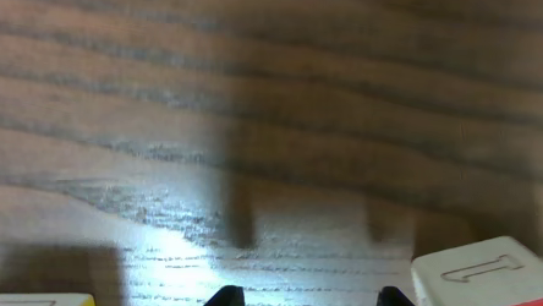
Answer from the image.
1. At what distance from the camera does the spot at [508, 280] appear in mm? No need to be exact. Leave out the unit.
88
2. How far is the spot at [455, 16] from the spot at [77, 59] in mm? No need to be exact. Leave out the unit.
95
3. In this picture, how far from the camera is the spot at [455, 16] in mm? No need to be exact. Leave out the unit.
97
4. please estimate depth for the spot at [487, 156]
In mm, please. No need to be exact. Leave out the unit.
103
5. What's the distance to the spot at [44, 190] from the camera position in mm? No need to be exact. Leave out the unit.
110
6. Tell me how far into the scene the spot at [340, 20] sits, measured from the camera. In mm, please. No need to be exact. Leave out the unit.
98
